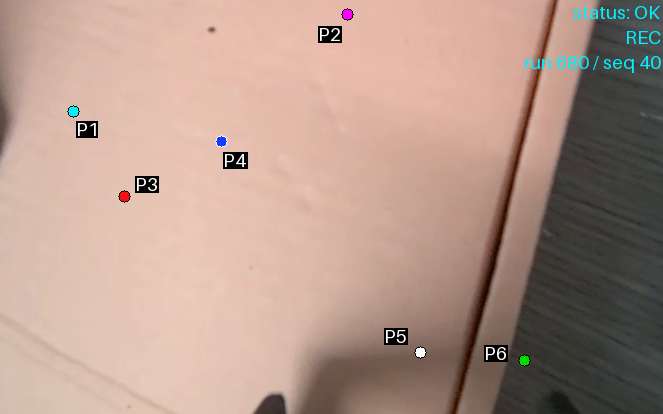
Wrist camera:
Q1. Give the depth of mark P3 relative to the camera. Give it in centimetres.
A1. About 12.7 cm

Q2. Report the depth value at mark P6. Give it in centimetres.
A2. About 13.2 cm

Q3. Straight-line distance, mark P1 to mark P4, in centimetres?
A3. About 4.0 cm

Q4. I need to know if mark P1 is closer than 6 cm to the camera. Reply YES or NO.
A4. NO

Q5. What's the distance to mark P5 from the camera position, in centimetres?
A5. About 10.0 cm

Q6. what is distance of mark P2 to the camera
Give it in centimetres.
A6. About 10.0 cm

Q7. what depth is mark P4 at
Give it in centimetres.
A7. About 11.5 cm

